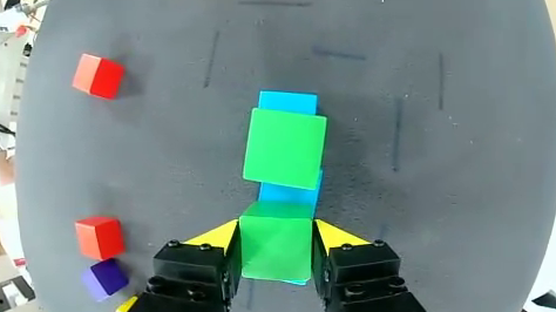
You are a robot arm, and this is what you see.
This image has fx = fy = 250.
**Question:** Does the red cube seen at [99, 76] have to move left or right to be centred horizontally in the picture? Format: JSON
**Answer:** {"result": "right"}

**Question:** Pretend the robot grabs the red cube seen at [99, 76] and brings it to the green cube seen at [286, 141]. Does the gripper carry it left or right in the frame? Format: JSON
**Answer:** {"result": "right"}

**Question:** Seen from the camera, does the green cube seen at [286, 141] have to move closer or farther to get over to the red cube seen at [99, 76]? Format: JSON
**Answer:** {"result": "farther"}

